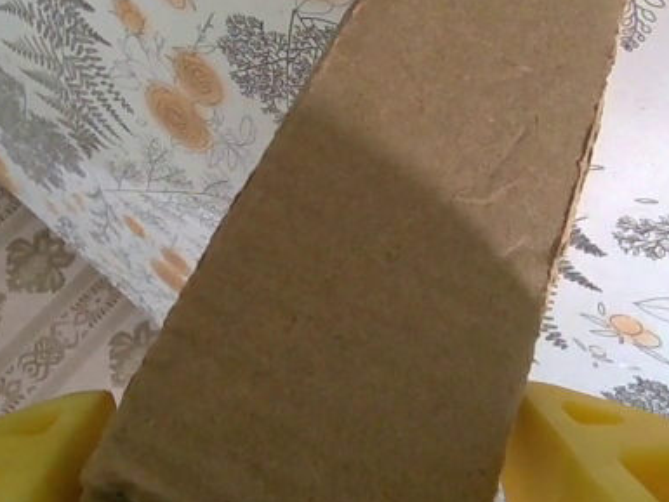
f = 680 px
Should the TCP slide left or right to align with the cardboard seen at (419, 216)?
Right
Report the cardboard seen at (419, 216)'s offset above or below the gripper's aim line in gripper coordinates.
Up by 29mm
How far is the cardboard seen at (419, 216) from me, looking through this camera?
Approximately 87mm
